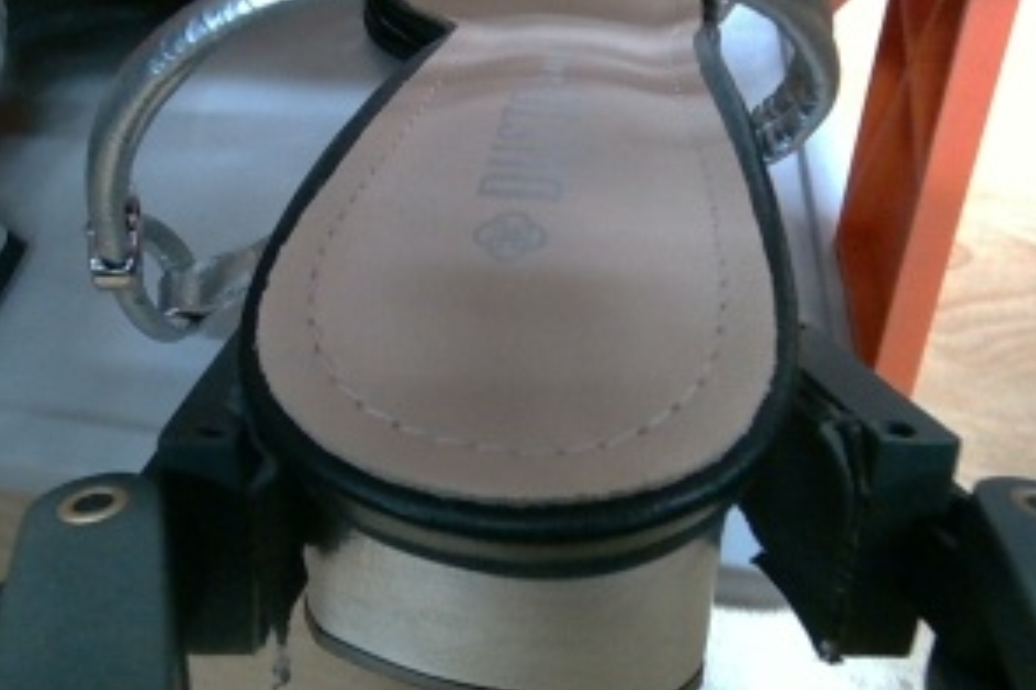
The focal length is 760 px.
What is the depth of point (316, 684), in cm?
10.9
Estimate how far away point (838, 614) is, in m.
0.07
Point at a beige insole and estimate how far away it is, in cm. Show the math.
Position in the image: (519, 306)
Endpoints: (288, 239), (757, 239)
Size in the image = 757 - 288 = 469 px
Actual size: about 4.6 cm
Depth = focal length * actual size / size in the image = 760 * 4.6 / 469 = 7.5 cm
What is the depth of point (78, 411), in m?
0.13
